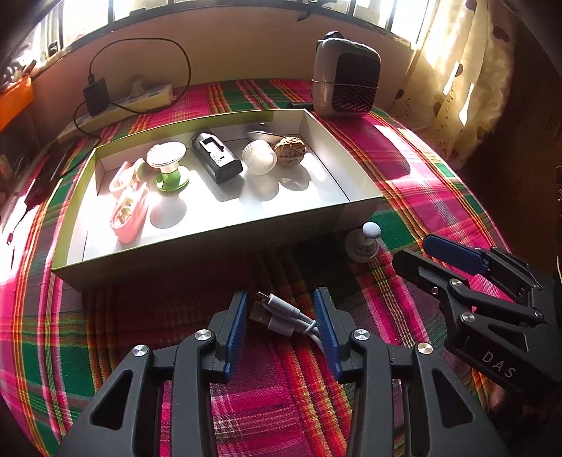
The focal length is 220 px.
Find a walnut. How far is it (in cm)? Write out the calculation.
Location: (290, 149)
Edge pixels: (274, 151), (306, 151)
Size in pixels = 306 - 274 = 32 px
Actual size: about 2.9 cm
Distance from the camera = focal length * actual size / size in pixels = 220 * 2.9 / 32 = 19.9 cm
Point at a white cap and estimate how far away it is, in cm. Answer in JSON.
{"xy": [259, 157], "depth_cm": 17.6}
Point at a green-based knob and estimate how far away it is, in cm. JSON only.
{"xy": [169, 169], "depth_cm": 15.8}
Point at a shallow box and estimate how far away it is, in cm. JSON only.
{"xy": [211, 246], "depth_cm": 12.1}
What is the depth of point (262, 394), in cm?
9.7
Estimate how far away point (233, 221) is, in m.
0.160
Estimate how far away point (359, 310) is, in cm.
13.2
